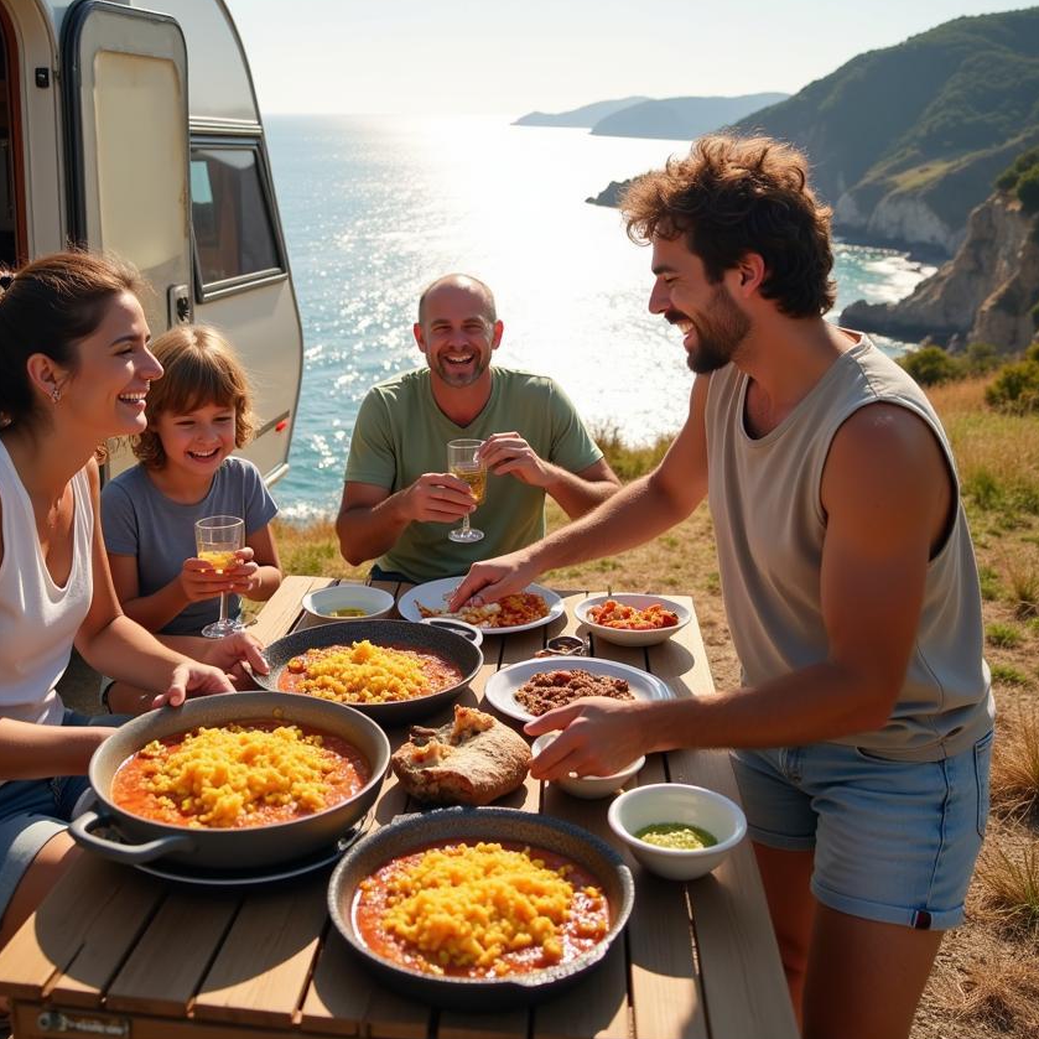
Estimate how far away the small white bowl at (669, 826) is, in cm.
190.1
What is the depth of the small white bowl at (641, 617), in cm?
275.6
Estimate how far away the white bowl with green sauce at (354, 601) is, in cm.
298.0
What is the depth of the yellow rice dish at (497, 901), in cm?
159.8
